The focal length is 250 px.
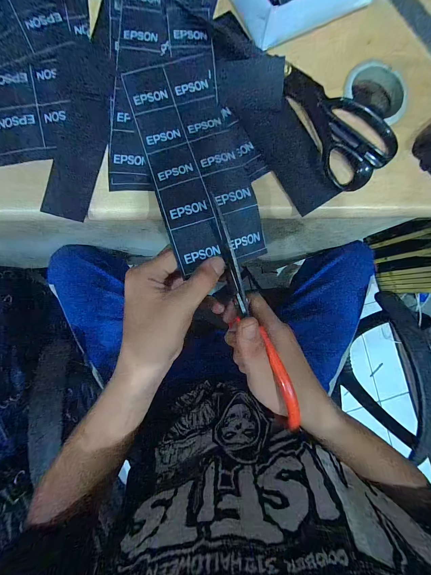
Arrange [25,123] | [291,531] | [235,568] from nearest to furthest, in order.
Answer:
[235,568] < [291,531] < [25,123]

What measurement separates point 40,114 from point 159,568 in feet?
1.176

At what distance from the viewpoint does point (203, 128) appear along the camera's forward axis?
0.764ft

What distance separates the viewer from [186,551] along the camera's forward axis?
6.46 inches

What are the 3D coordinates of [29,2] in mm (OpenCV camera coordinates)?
(-167, -255, 223)

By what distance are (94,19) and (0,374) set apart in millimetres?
668

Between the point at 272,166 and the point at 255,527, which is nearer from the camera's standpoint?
the point at 255,527

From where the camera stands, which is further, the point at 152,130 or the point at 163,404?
the point at 163,404

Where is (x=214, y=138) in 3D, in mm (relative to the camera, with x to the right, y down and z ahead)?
(-1, -138, 232)

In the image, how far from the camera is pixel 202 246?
21.6 centimetres

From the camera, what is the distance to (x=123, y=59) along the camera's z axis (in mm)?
232

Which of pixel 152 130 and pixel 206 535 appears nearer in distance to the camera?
pixel 206 535

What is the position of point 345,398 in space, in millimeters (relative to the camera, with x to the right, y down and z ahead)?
(290, 248, 556)

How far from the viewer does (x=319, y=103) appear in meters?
0.240

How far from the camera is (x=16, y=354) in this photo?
0.610 meters

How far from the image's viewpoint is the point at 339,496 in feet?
0.634

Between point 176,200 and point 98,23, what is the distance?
0.616 ft

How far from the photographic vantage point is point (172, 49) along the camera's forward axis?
0.236 m

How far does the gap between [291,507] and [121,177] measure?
1.011 feet

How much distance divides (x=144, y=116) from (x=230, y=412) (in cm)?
33.4

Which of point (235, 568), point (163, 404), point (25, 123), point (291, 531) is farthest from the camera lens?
point (163, 404)

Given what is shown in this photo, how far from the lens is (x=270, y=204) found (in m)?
0.242

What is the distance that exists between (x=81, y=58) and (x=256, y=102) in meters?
0.167
